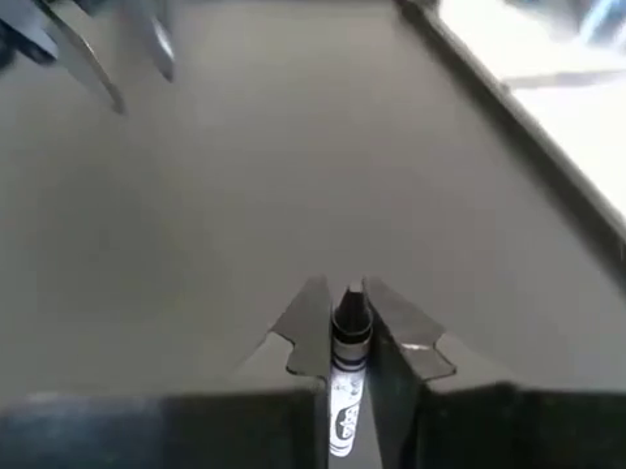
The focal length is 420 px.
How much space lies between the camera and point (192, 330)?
271 millimetres

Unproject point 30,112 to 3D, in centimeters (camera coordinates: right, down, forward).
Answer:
(-24.8, -10.7, 36.7)

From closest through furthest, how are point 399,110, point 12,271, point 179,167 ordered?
point 12,271 → point 179,167 → point 399,110

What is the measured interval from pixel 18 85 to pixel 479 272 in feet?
1.44

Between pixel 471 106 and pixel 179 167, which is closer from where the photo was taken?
pixel 179 167

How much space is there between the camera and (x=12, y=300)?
264 millimetres

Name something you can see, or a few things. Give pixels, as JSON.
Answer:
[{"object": "grey crayon", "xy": [346, 358]}]

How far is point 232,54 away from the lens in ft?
1.54

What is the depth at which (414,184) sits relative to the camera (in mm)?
387

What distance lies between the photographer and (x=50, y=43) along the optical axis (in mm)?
219

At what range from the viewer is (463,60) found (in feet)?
1.72

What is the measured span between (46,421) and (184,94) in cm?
41.5

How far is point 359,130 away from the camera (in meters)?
0.42

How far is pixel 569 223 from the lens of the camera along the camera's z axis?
387 mm

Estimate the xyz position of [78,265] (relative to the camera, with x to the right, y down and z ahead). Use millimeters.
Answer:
(-160, 21, 286)

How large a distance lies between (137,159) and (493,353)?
0.31 m

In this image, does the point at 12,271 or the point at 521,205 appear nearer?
the point at 12,271

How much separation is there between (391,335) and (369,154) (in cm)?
33.1
